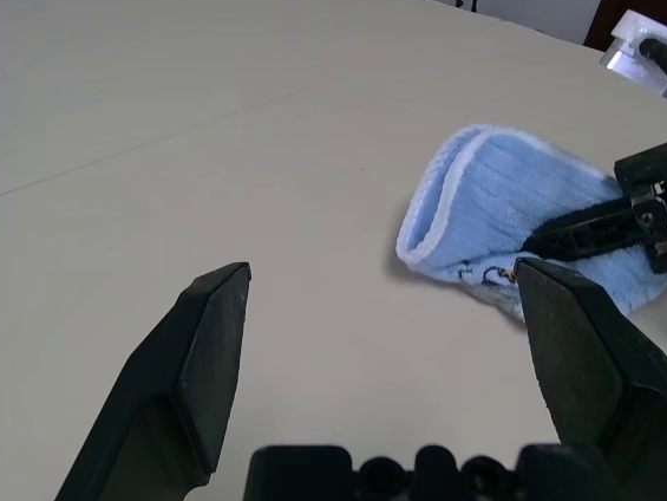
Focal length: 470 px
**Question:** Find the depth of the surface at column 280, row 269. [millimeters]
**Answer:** Its depth is about 304 mm.

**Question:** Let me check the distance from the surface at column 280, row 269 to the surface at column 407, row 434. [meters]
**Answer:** About 0.131 m.

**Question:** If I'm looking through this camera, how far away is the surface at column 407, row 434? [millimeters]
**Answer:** Somewhere near 225 mm.

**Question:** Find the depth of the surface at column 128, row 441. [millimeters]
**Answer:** 72 mm, roughly.

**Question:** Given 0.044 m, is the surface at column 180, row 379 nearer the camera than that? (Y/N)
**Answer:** N.

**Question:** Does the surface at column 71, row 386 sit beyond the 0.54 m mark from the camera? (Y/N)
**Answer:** N.

